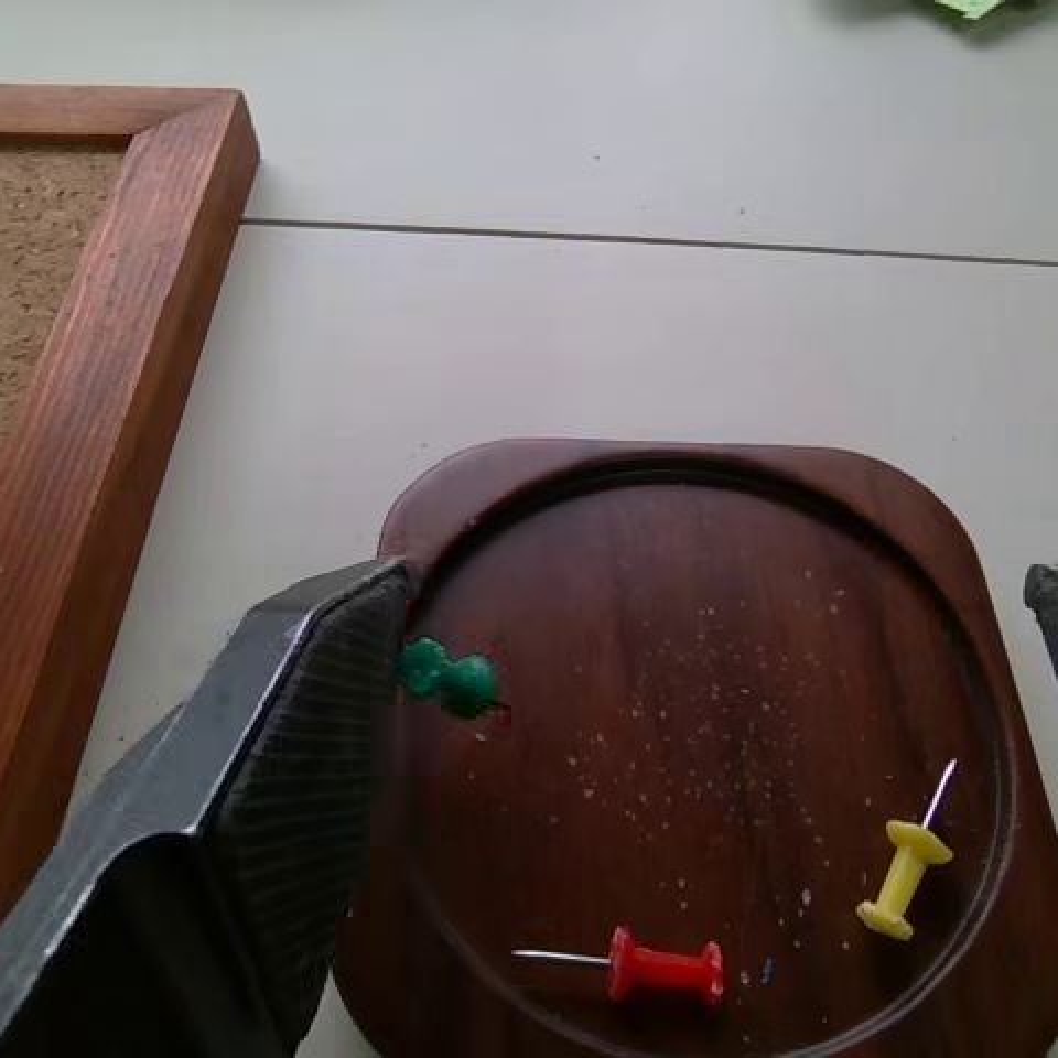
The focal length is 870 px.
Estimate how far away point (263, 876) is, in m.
0.06
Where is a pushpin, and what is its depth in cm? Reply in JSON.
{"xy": [633, 968], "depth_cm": 10.9}
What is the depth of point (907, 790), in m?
0.12
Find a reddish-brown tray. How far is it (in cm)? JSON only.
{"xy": [746, 644], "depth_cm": 13.7}
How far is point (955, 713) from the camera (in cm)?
13.5
